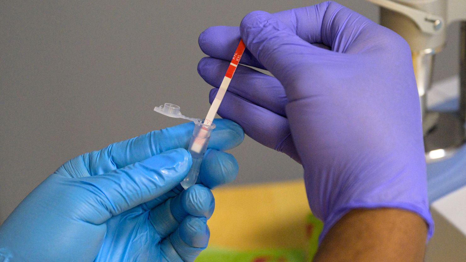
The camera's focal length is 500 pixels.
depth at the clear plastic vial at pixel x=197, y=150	11.0 inches
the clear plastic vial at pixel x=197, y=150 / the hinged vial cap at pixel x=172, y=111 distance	1.0 inches
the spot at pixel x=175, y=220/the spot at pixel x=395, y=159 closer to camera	The spot at pixel x=395, y=159
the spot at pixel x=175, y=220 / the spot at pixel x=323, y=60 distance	5.1 inches
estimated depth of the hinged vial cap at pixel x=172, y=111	10.8 inches
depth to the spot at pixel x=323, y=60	10.0 inches
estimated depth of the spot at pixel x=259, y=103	11.4 inches
